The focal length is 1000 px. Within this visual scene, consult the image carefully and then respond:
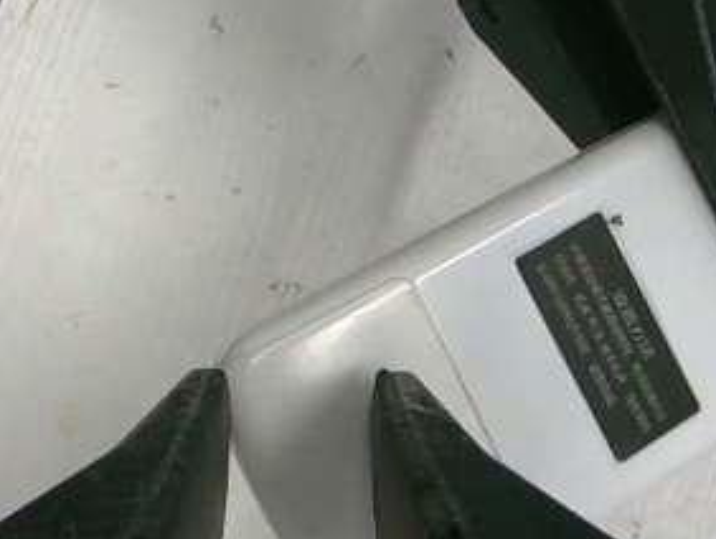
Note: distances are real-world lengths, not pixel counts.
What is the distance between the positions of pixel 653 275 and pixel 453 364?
0.116ft

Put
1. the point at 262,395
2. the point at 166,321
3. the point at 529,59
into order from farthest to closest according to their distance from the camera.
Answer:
1. the point at 166,321
2. the point at 529,59
3. the point at 262,395

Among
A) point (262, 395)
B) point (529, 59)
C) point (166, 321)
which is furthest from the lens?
point (166, 321)

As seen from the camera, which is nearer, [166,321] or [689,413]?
[689,413]

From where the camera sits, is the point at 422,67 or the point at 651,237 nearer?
the point at 651,237

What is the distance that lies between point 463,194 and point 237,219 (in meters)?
0.078

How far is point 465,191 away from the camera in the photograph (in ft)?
1.124

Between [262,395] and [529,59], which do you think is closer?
[262,395]

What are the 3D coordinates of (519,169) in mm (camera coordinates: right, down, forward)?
(55, -34, 347)

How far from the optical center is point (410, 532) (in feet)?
0.322

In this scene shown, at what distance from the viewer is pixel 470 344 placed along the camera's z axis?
0.502 ft

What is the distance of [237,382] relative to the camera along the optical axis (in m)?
0.147

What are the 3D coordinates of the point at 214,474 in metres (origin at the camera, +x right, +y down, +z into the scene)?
(-0.018, 0.026, 0.127)

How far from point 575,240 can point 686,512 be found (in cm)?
23.4

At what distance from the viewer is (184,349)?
1.046 feet

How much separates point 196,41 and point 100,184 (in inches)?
2.21

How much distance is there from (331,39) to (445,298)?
20.0 centimetres

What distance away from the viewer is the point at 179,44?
0.323 meters

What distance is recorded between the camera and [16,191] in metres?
0.309

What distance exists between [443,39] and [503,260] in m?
0.204

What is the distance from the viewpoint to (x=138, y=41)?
1.050 feet

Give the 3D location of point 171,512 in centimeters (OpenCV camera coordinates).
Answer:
(-1.7, 2.3, 9.2)

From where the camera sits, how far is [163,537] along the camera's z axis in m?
0.088
